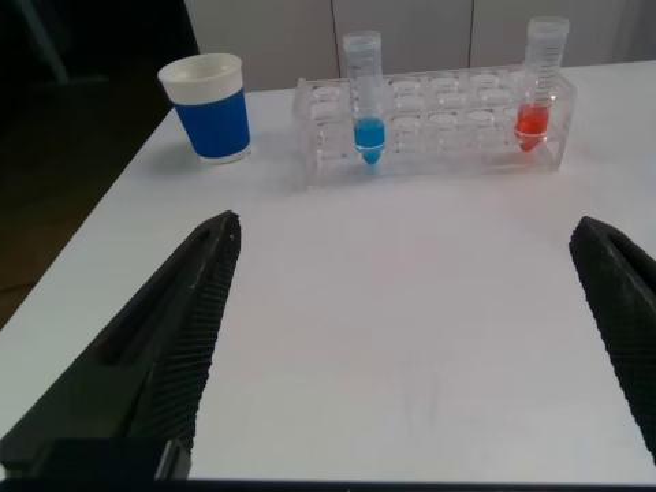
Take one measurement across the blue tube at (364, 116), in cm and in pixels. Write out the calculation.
Actual size ≈ 11.1 cm
Opposite edges: (361, 32), (367, 164)
Size in pixels = √((367 − 361)² + (164 − 32)²) = 132 px
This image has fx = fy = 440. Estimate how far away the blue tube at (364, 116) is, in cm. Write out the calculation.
Depth = focal length × actual size ÷ size in pixels = 440 × 11.1 ÷ 132 = 37.0 cm
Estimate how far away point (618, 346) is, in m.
0.10
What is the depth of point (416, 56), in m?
1.32
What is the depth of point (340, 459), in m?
0.22
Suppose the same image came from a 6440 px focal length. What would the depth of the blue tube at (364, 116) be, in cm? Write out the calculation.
Depth = focal length × actual size ÷ size in pixels = 6440 × 11.1 ÷ 132 = 541.5 cm
